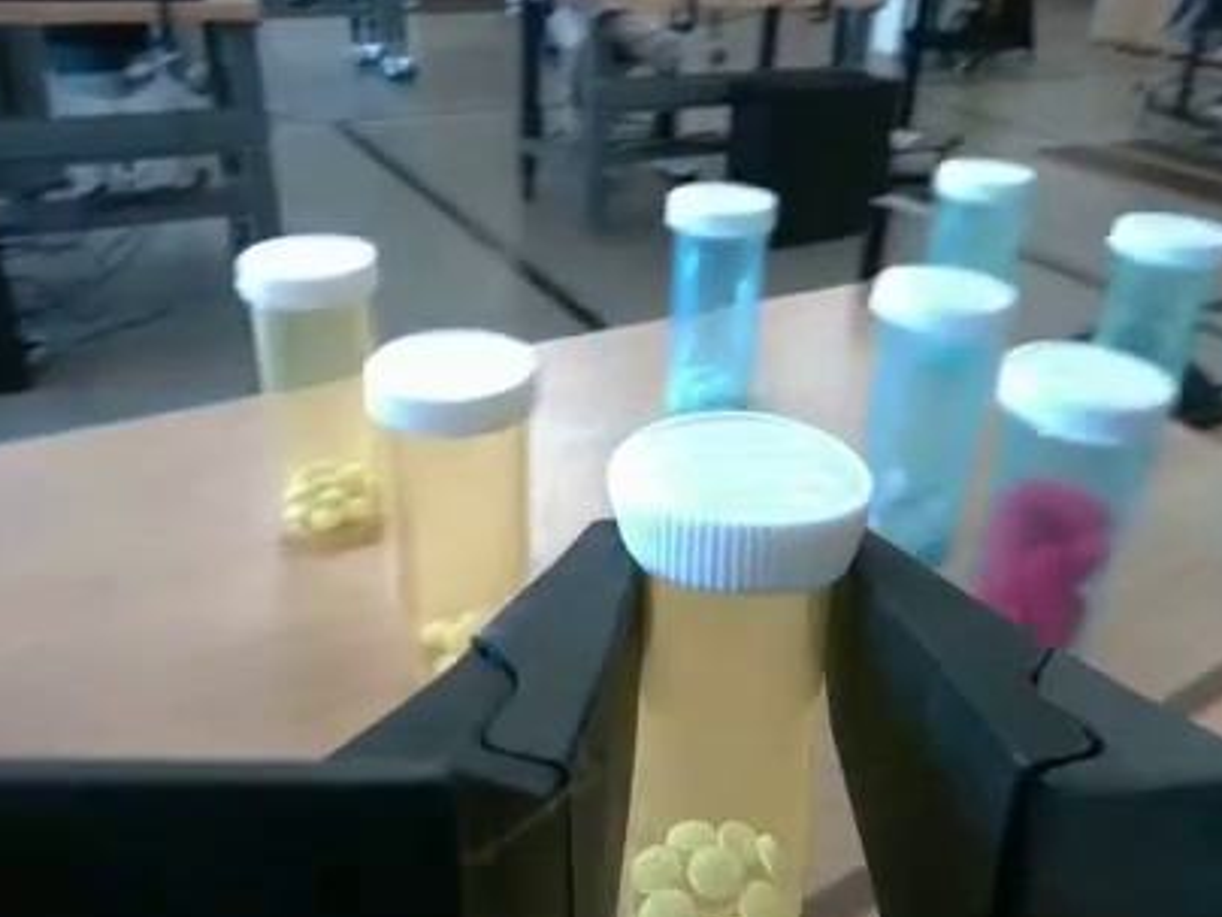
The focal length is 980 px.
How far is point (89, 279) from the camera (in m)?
2.974
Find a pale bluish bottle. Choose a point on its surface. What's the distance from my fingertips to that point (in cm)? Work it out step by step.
Where the fingertips would meet: at (747, 573), depth: about 11.0 cm
Pale bluish bottle: at (721, 213), depth: about 24.6 cm
Ahead = object depth - fingertip depth = 24.6 - 11.0 = 13.6 cm
Right of the fingertips: about 0.6 cm
Down from the fingertips: about -6.6 cm
Straight-line distance = sqrt(ahead^2 + right^2 + down^2) = sqrt(13.6^2 + 0.6^2 + (-6.6)^2) = 15.1 cm
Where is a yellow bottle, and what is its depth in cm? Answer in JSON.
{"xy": [742, 488], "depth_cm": 9.7}
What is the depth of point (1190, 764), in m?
0.060
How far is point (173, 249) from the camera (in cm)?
324.6
